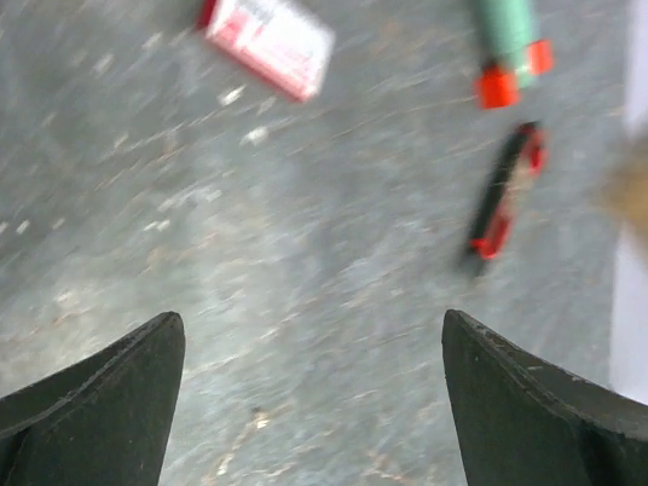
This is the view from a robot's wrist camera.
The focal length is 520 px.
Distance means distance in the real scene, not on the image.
Q1. Tell me the distance between the point at x=619, y=470 and the point at x=117, y=371. A rough figure will do. Use a full sentence.
A1. The 3D distance between the point at x=619, y=470 and the point at x=117, y=371 comes to 8 centimeters.

Q2. Report the depth difference of the point at x=117, y=371 with respect to the point at x=619, y=470. A rough figure will do. Use a full sentence.
A2. The point at x=117, y=371 sits deeper in the scene than the point at x=619, y=470, by 4 centimeters.

Q3. Compute the depth of the point at x=508, y=158 in camera coordinates. A rough figure will do. Use a full sentence.
A3. The photo places the point at x=508, y=158 at a depth of 46 centimeters.

Q4. The point at x=365, y=485 is how far from the camera? A rough figure will do. Use a full sentence.
A4. The distance between the lens and the point at x=365, y=485 is 37 centimeters.

Q5. what is distance of the point at x=591, y=206 to the camera
A rough figure will do. Use a full sentence.
A5. The camera is separated from the point at x=591, y=206 by 62 centimeters.

